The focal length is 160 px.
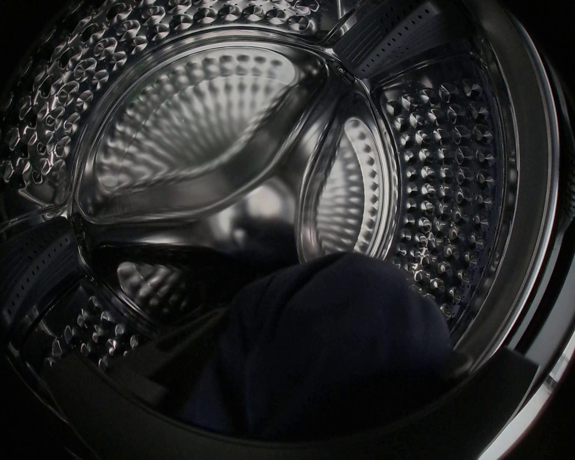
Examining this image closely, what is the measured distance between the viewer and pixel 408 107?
5.85 inches

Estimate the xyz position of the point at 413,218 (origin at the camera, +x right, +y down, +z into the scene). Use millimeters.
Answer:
(222, -20, 226)

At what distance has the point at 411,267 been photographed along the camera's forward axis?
22.1 cm

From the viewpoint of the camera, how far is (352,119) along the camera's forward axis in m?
0.190

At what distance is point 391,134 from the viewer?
20.4 centimetres

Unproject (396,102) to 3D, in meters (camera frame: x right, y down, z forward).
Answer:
(0.163, -0.188, 0.159)

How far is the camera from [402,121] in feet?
0.568

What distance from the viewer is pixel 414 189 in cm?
21.6

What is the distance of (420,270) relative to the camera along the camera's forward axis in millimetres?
204

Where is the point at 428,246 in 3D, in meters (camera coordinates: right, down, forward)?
(0.231, 0.028, 0.199)

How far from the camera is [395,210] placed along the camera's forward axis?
0.837 ft

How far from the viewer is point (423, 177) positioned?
0.193 metres
